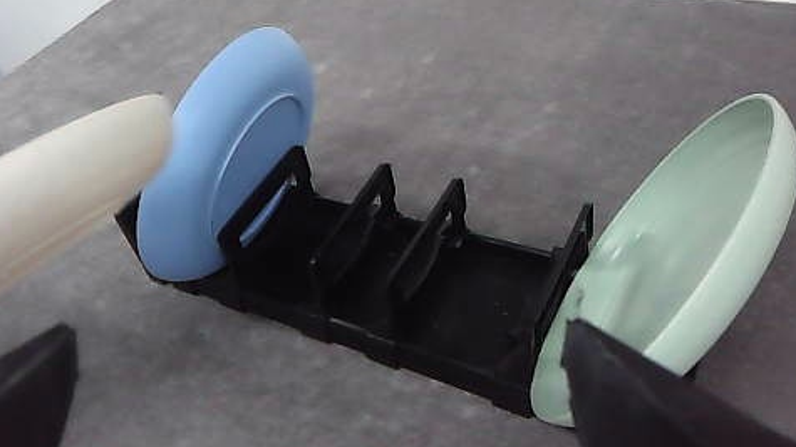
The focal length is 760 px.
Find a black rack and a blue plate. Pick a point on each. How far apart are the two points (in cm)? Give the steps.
Black rack: at (446, 302), depth ≈ 52.2 cm
Blue plate: at (245, 109), depth ≈ 49.1 cm
Difference in the image plane ≈ 18.8 cm
Depth difference = 52.2 − 49.1 = 3.1 cm
Distance = √(difference in the image plane² + depth difference²) = √(18.8² + 3.1²) = 19.1 cm
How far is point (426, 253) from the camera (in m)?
0.520
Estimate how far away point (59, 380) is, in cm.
11.3
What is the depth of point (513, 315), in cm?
50.2
